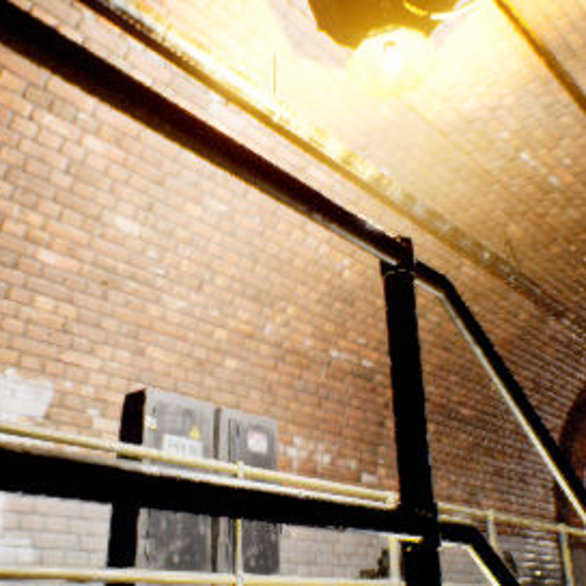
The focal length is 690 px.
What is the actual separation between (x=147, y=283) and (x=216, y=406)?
42.5 inches

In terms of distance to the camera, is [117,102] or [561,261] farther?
[561,261]

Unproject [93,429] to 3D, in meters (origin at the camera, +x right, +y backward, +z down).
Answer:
(-1.27, -4.27, 0.88)

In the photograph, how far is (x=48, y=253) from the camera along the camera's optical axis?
13.7ft

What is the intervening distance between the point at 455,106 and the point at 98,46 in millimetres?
2364

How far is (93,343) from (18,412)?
0.67 metres

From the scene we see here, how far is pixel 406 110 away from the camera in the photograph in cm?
499

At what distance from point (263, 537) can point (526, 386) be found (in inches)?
186

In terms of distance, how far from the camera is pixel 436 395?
23.5 ft

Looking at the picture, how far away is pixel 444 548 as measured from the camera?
690cm

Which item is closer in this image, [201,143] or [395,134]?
[201,143]

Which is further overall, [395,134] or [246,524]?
[395,134]

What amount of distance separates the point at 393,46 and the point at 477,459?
5.32m

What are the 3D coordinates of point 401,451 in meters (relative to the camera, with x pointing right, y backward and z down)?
(0.19, -1.18, 0.28)

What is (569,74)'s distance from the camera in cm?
473

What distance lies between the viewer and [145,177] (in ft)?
14.7

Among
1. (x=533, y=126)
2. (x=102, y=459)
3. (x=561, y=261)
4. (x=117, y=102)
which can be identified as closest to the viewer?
(x=102, y=459)

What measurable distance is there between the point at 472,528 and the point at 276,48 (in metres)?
3.68

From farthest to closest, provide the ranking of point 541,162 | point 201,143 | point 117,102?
point 541,162 → point 201,143 → point 117,102

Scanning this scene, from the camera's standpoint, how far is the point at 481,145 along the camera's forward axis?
5213mm

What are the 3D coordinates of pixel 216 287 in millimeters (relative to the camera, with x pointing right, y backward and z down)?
(-571, -5071, -22)

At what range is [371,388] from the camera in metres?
6.44

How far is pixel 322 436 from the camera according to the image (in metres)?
5.89
